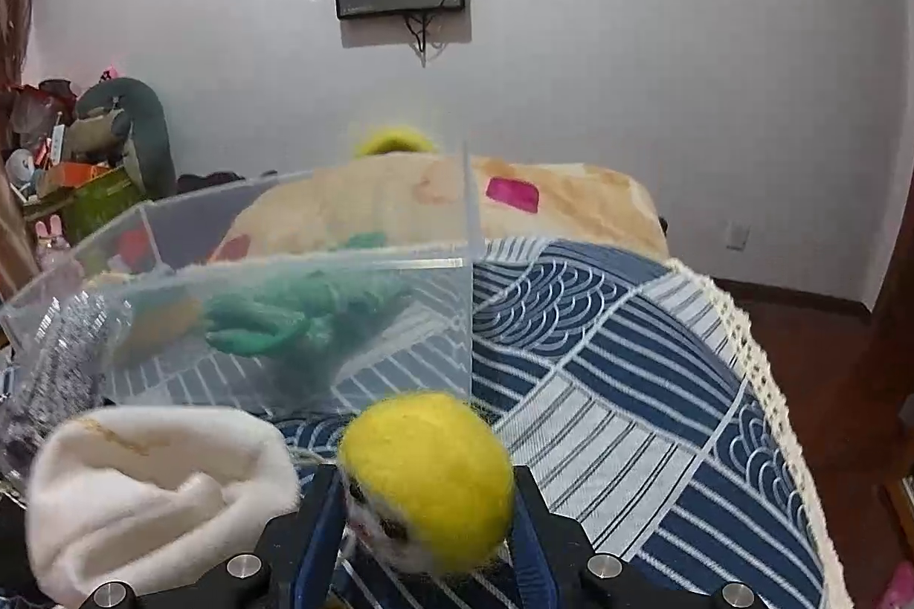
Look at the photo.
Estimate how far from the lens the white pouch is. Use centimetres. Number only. 9.6
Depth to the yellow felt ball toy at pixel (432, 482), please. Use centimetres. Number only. 9.5
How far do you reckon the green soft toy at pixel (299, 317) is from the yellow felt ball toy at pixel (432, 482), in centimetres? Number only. 9.5
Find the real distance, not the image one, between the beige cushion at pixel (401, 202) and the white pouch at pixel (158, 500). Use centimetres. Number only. 25.3
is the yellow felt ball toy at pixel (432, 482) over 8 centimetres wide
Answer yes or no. no
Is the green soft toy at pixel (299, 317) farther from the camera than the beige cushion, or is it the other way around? beige cushion
